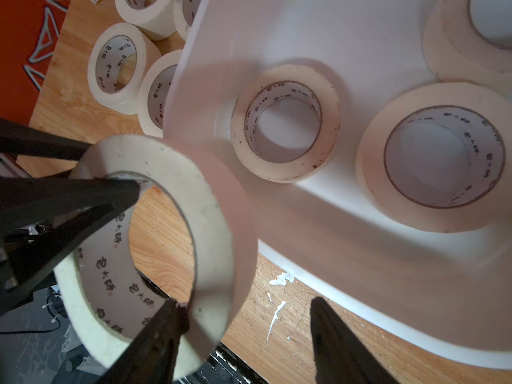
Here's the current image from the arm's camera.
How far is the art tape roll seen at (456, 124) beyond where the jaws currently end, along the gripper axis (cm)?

Roughly 13.6 cm.

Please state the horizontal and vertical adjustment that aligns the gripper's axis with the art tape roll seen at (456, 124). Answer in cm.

The gripper should go 19.0 cm right and 4.8 cm up.

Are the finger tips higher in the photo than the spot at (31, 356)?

Yes.

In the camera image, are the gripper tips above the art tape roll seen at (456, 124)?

No.

